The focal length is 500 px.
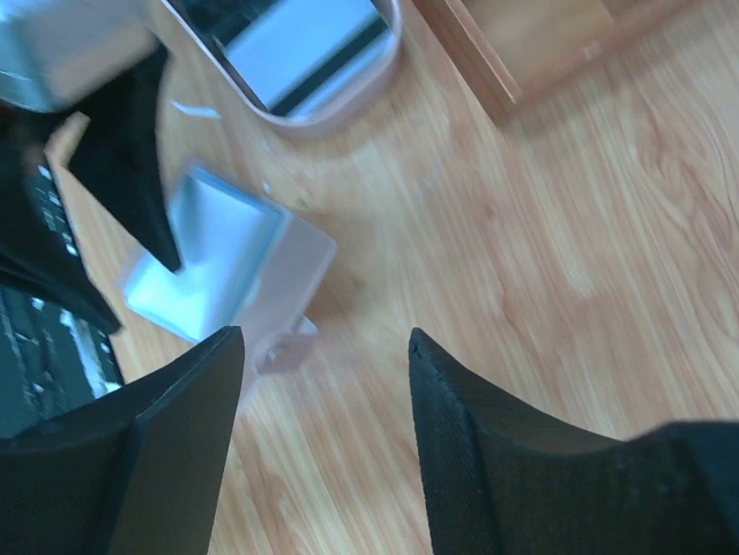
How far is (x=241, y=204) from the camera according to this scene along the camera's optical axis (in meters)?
0.295

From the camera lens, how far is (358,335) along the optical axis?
31.1cm

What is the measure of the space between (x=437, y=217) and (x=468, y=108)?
70 mm

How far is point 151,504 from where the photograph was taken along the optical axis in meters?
0.079

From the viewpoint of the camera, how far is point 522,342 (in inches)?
11.91

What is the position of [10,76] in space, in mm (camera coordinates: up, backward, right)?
(48, -112, -85)

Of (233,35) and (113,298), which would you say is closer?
(233,35)

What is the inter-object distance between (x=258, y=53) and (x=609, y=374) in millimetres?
279

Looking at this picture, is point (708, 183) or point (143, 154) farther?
point (708, 183)

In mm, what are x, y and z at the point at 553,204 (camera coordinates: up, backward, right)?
(44, -302, 109)

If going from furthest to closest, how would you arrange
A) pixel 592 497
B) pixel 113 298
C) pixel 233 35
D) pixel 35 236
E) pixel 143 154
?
pixel 113 298, pixel 233 35, pixel 143 154, pixel 35 236, pixel 592 497

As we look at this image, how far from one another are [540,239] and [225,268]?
190mm

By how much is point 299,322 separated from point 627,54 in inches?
9.92

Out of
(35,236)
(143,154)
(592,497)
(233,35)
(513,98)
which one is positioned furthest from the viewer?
(233,35)

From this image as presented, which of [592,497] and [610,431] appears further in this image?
[610,431]

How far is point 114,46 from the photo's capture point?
120mm

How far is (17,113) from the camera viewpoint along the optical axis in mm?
151

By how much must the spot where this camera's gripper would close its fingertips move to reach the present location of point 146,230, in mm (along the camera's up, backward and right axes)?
(42, -92, -97)

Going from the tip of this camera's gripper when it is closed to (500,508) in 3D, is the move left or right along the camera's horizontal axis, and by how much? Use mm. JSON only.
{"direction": "right", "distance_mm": 31}

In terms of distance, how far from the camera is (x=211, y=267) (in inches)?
11.70

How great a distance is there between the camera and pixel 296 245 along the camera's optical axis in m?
0.301

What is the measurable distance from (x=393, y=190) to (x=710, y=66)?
19.5 centimetres

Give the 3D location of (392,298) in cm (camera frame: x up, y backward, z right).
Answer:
(-1.3, -30.9, 1.4)

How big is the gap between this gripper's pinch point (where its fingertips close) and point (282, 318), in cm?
16.0

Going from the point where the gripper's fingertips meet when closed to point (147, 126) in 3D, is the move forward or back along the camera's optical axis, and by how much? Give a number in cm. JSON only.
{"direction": "forward", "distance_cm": 5.0}

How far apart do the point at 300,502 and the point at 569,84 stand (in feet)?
0.990

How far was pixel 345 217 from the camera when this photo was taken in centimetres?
31.2
